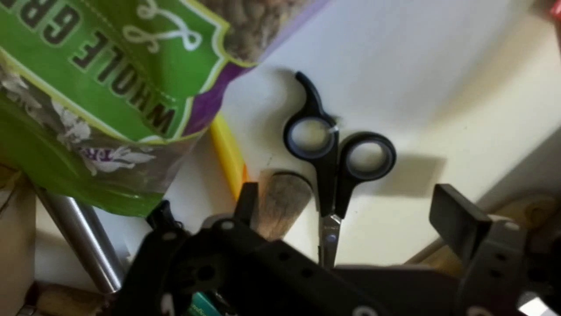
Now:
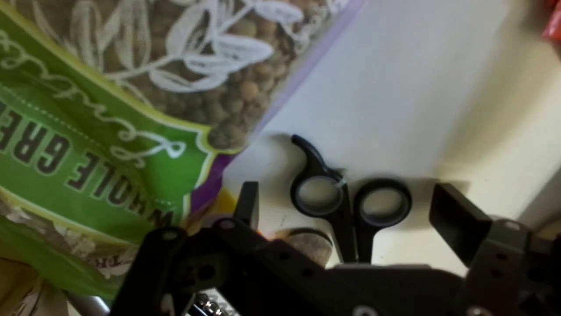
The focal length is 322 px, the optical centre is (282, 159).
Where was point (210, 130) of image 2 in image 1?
[228, 29]
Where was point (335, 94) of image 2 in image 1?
[347, 35]
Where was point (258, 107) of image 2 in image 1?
[277, 18]
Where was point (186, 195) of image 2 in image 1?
[190, 98]
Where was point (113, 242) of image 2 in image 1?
[108, 132]
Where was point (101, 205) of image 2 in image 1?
[103, 92]
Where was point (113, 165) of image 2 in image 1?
[121, 51]
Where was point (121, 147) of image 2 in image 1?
[136, 26]
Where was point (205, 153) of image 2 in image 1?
[217, 57]
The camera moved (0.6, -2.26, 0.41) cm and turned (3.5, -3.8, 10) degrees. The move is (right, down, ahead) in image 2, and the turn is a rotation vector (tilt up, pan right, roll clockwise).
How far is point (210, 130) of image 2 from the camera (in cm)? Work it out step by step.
In image 1: (228, 29)
Lens distortion: small
Corrected for the turn = (228, 29) rotated by (-3.5, 3.8, -10) degrees = (231, 62)
Parallax in y = 62 - 130 = -68 px
Pixels from centre = 62 - 159 = -97 px
Depth = (focal length * move down - pixels from centre * move ahead) / parallax = (322 * (-2.26) - (-97) * 0.41) / (-68) = (-727.72 - (-39.77)) / (-68) = -687.95 / (-68) = 10.1 cm
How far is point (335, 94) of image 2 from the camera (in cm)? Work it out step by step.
In image 1: (347, 35)
Lens distortion: small
Corrected for the turn = (347, 35) rotated by (-3.5, 3.8, -10) degrees = (347, 44)
Parallax in y = 44 - 94 = -50 px
Pixels from centre = 44 - 159 = -115 px
Depth = (focal length * move down - pixels from centre * move ahead) / parallax = (322 * (-2.26) - (-115) * 0.41) / (-50) = (-727.72 - (-47.15)) / (-50) = -680.57 / (-50) = 13.6 cm
